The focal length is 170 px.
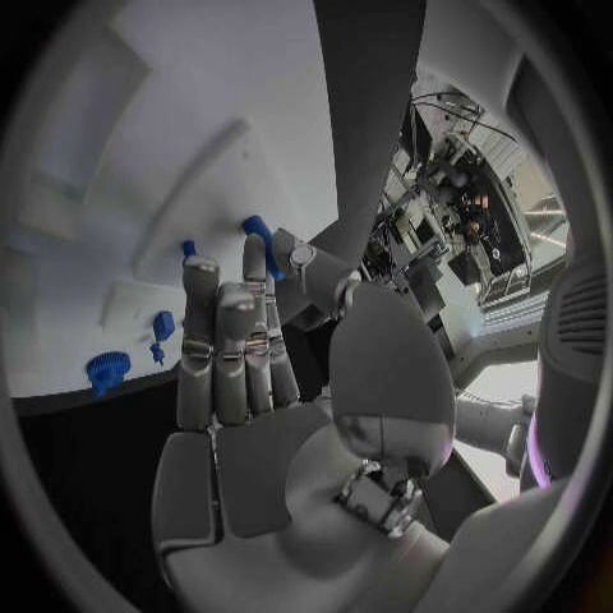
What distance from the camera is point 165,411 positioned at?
0.515 metres

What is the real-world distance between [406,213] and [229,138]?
1.367m

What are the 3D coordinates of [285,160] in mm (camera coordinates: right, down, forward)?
(-11, -81, 103)

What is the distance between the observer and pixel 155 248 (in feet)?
0.289

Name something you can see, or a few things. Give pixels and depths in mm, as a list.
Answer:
- small blue peg (258, 230): 122 mm

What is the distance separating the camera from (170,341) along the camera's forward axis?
20.7 centimetres

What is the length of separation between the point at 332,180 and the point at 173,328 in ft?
0.637

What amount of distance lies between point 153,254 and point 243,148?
0.270 feet

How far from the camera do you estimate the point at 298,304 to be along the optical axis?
0.538 meters

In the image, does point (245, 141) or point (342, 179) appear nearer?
point (245, 141)

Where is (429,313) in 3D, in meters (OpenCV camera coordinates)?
(0.957, 0.049, 1.076)

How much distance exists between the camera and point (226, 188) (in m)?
0.093

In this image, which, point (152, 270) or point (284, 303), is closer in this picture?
point (152, 270)

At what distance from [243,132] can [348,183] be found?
13.3 centimetres

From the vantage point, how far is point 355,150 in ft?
0.433

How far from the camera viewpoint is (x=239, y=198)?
10.6 centimetres

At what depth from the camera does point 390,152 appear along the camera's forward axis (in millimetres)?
151

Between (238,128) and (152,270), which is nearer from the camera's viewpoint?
(238,128)
